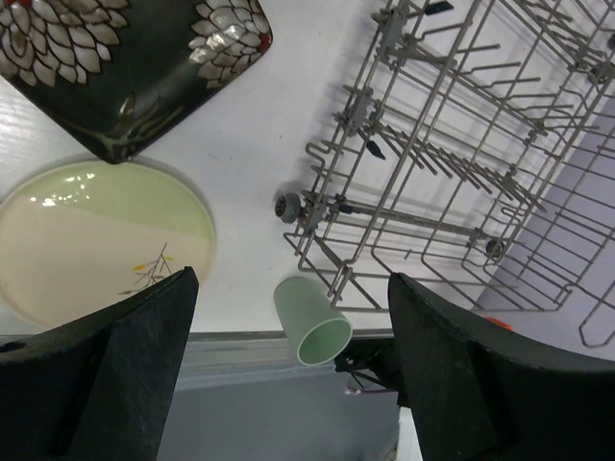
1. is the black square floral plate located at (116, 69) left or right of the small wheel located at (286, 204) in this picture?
Left
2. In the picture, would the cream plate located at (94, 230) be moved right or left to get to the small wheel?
Right
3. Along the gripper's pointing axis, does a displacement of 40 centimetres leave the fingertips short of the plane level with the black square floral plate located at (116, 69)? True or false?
False
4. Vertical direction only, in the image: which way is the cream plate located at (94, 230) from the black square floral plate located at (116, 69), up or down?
Down
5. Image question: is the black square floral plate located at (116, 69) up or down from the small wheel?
Up
